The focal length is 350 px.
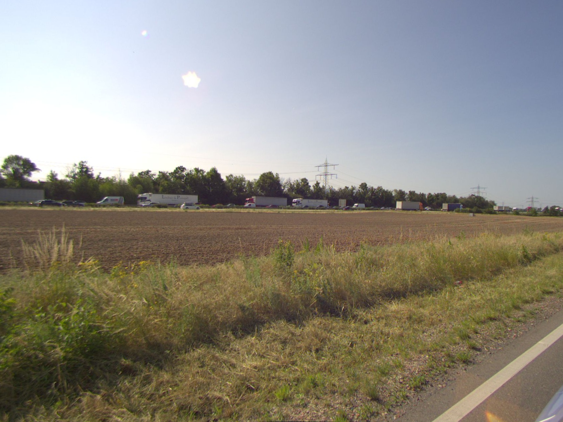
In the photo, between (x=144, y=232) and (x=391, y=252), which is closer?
(x=391, y=252)

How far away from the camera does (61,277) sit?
7626mm

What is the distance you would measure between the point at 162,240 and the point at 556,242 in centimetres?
1660

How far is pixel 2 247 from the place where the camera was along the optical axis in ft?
40.6

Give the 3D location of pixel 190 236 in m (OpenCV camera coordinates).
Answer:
(-4.59, 1.24, 18.05)

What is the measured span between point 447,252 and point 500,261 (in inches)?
88.4

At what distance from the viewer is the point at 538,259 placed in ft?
36.1

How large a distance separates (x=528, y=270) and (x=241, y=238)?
1173 centimetres

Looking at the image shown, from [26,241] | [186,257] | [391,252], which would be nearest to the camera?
[391,252]

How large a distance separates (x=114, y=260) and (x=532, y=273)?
36.7 ft

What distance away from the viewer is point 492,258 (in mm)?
9503

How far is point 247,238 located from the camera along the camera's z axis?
1719cm

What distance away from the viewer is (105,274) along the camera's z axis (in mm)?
8152

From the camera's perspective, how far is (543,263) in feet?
32.8

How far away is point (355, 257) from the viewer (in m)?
7.68

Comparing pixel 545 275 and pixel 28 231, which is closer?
pixel 545 275

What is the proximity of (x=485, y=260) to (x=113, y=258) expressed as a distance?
1058cm

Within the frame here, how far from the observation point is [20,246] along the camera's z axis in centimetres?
1270

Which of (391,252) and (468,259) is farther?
(391,252)

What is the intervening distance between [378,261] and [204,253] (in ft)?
19.7

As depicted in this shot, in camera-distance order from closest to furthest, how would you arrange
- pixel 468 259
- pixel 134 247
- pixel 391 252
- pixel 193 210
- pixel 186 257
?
1. pixel 468 259
2. pixel 391 252
3. pixel 186 257
4. pixel 134 247
5. pixel 193 210

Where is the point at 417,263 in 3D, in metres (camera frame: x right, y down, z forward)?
(3.14, 1.17, 7.94)

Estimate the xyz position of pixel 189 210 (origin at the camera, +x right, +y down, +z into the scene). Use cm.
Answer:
(-1896, -4, 7301)
